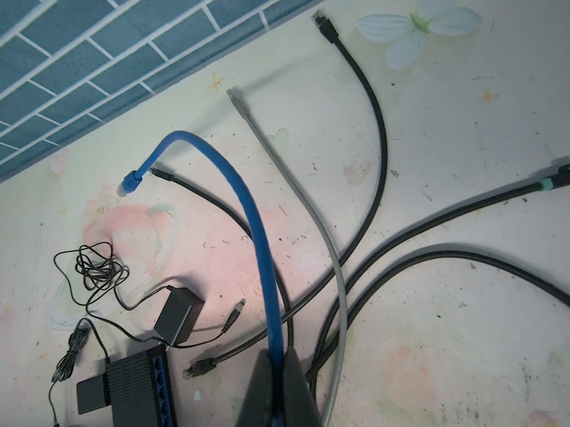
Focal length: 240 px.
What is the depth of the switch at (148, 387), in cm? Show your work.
Physical size: about 7.4 cm
Edge pixels: (109, 392), (170, 385)
Apparent size = sqrt((170 - 109)^2 + (392 - 385)^2) = 61 px
Distance = focal length * physical size / apparent size = 240 * 7.4 / 61 = 29.1 cm
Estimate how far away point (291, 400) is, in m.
0.064
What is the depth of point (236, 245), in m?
0.290
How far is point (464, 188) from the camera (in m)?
0.219
